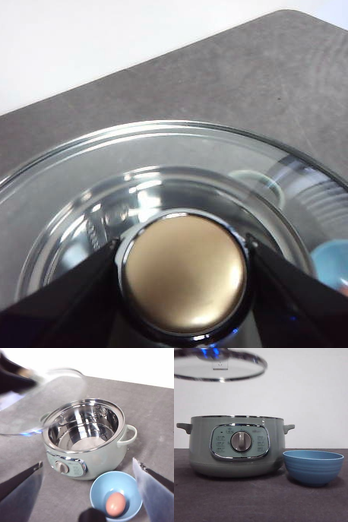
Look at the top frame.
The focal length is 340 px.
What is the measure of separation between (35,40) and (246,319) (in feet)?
2.086

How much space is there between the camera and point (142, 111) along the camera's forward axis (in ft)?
2.164

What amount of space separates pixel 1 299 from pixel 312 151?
522mm

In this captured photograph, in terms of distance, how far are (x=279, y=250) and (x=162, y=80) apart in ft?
2.003

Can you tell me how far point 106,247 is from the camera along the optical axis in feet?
0.386

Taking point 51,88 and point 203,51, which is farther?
point 203,51

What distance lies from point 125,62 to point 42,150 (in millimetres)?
293

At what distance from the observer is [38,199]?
0.181 meters

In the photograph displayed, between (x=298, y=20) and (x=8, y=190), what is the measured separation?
94.3 centimetres

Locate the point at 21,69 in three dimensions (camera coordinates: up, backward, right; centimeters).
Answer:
(18.9, -63.4, -27.4)

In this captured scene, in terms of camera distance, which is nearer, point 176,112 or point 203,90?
point 176,112

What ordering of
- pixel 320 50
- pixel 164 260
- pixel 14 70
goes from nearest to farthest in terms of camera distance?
pixel 164 260 → pixel 14 70 → pixel 320 50

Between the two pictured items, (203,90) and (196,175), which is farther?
(203,90)

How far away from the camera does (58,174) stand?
18.6 cm

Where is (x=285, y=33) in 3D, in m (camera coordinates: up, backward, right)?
(0.356, -0.869, 0.281)

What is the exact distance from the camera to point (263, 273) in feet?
0.332

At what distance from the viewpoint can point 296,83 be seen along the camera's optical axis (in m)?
0.714

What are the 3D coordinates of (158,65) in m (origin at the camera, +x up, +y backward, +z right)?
(0.242, -0.773, -0.035)

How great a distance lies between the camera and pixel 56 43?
0.645 metres

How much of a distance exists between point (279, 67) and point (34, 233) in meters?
0.707

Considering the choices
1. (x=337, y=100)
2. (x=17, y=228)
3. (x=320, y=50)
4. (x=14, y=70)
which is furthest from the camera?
(x=320, y=50)

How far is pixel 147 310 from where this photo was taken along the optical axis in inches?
3.67

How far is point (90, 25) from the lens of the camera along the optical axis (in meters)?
0.663
